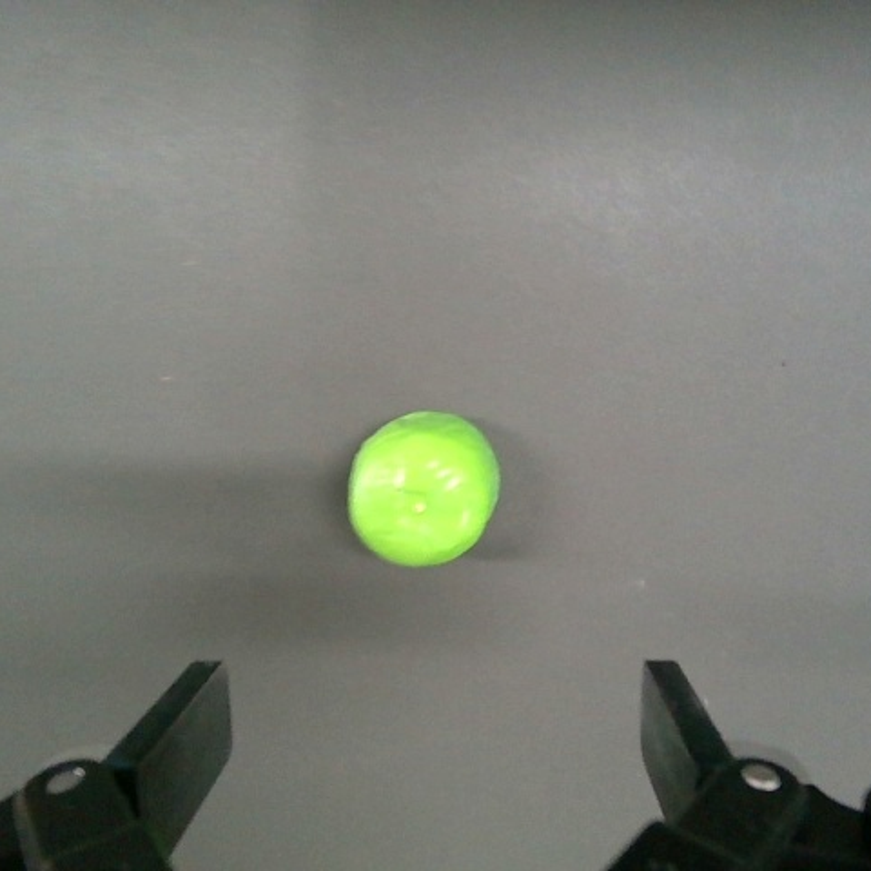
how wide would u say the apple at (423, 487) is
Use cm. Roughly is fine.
7 centimeters.
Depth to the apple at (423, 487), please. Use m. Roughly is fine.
0.32 meters.
